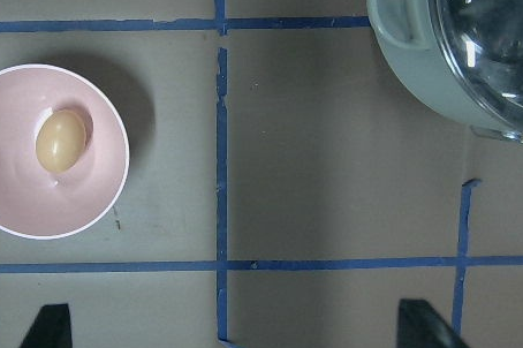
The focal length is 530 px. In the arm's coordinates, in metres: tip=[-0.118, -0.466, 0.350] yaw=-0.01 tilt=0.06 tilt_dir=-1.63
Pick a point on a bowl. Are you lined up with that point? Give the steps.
Bowl: pixel (36, 203)
Where the gripper would land: (202, 125)
Offset right in the image ~ -0.155 m
Offset up in the image ~ -0.068 m
Image right, in the arm's axes = (cos(yaw), sin(yaw)) = (cos(-0.01), sin(-0.01)) = (1.000, -0.010)
Image up, in the arm's axes = (-sin(yaw), cos(yaw)) = (0.010, 1.000)
Move = offset right * image right + offset up * image up = -0.155 * (1.000, -0.010) + (-0.068) * (0.010, 1.000) = (-0.156, -0.066) m
Goal = tip + move = (-0.118, -0.466) + (-0.156, -0.066) = (-0.274, -0.532) m
Distance to move = sqrt((-0.156)**2 + (-0.066)**2) = 0.169 m
Lined up (within 0.02 m)? 0.169 >= 0.02, so no
